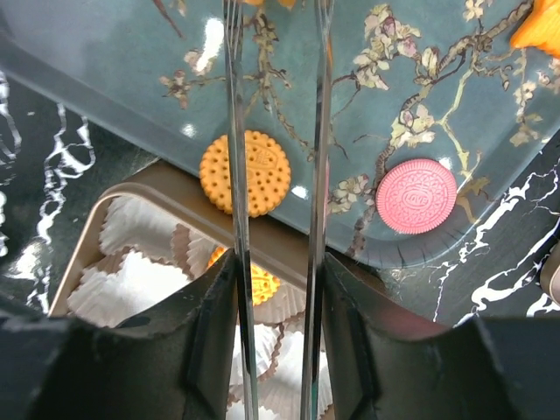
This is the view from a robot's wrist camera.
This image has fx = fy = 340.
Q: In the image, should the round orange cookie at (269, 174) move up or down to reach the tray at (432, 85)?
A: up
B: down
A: A: up
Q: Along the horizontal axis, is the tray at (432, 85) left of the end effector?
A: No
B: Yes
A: A: No
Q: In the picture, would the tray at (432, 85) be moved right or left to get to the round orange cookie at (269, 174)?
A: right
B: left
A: B: left
